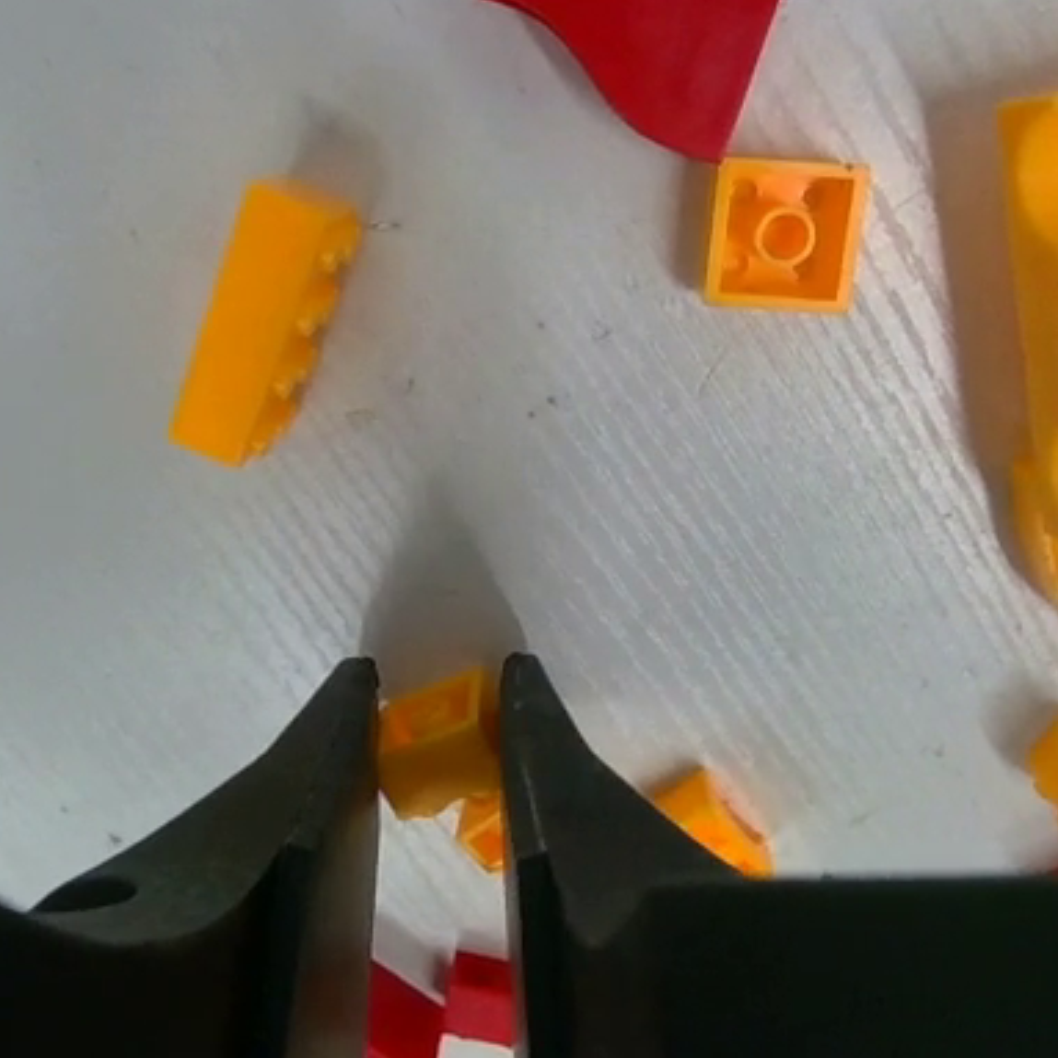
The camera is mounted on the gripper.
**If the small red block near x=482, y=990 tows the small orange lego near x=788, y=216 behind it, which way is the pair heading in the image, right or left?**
left

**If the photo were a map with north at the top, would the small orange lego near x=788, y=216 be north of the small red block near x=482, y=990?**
yes

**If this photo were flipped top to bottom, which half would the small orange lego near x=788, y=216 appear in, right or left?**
right

